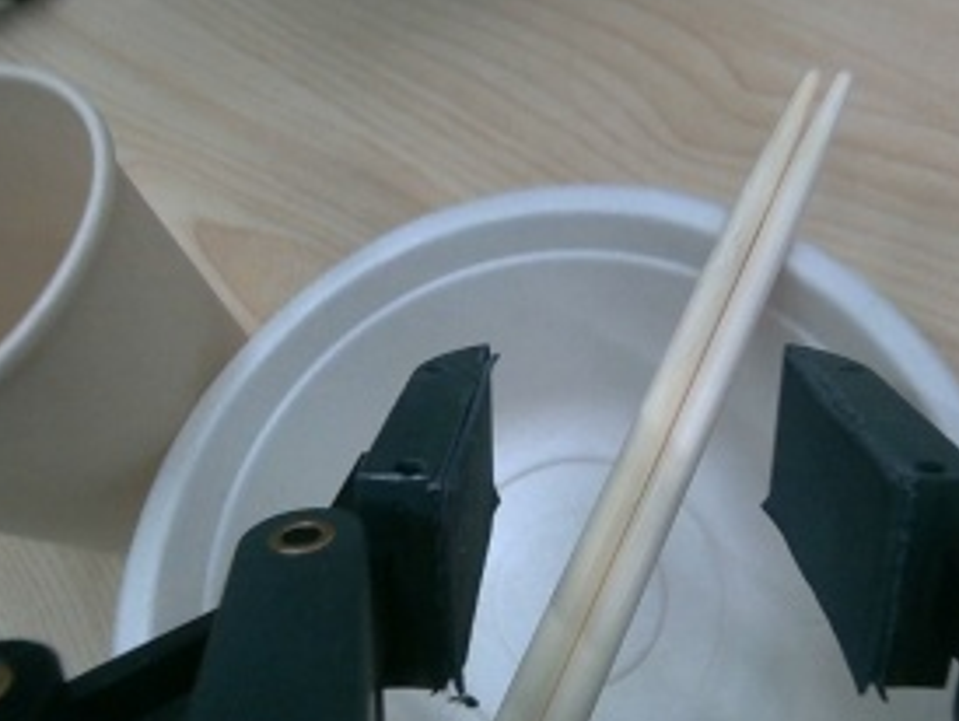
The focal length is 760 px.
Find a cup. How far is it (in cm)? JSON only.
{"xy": [36, 330], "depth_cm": 9.9}
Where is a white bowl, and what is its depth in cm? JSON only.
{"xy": [544, 274], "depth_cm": 15.0}
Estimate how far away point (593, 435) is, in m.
0.166
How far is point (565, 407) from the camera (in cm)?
16.7
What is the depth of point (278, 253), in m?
0.209
